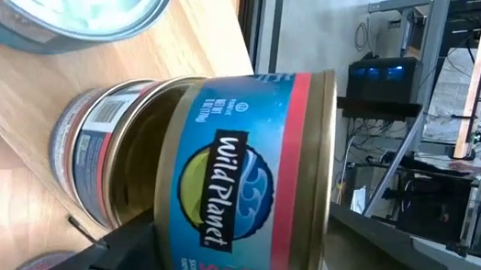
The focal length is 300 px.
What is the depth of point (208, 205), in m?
0.080
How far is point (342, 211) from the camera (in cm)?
9.2
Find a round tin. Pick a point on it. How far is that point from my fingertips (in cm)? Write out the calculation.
Where the fingertips would meet: at (240, 216), depth ≈ 10.9 cm
Round tin: at (245, 173), depth ≈ 7.8 cm
Forward = object depth - fingertip depth = 7.8 - 10.9 = -3.1 cm
Right of the fingertips ≈ -0.2 cm
Down from the fingertips ≈ -1.6 cm
Straight-line distance = sqrt(forward^2 + right^2 + down^2) = sqrt((-3.1)^2 + (-0.2)^2 + (-1.6)^2) = 3.5 cm
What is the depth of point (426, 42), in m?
2.254
